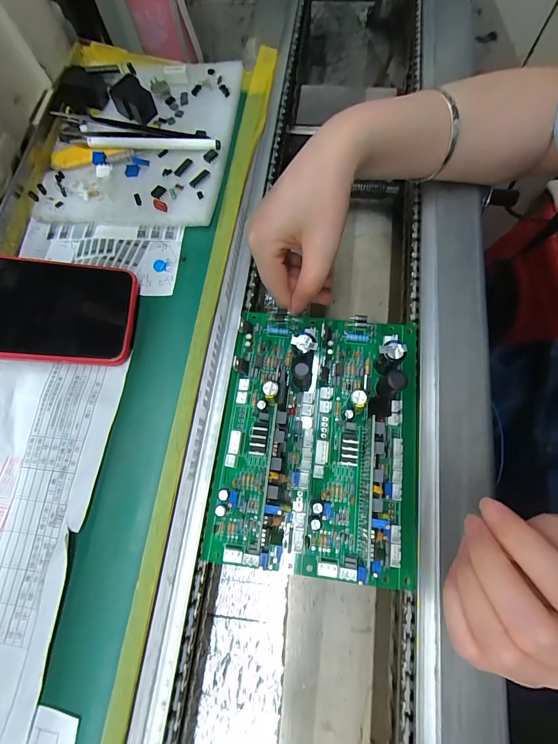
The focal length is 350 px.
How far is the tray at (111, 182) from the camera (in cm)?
30.4
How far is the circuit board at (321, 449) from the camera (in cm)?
23.4
